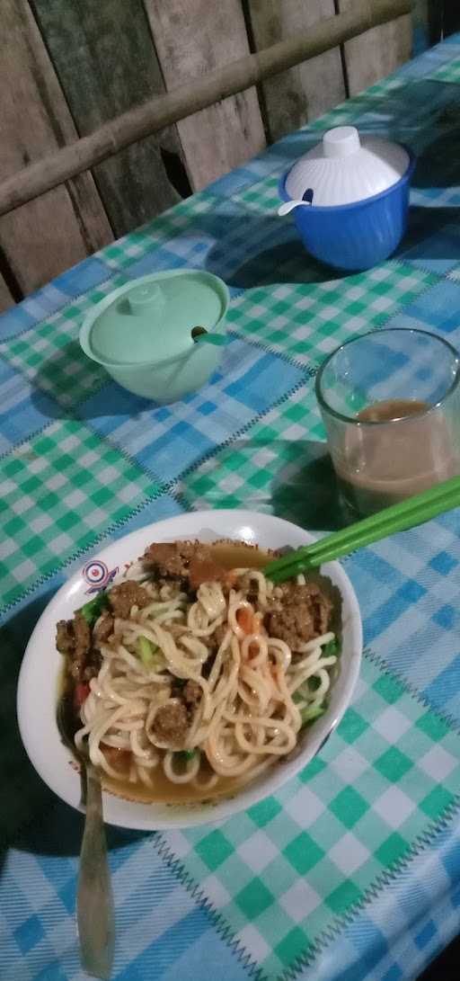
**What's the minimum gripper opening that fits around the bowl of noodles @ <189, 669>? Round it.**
20 centimetres

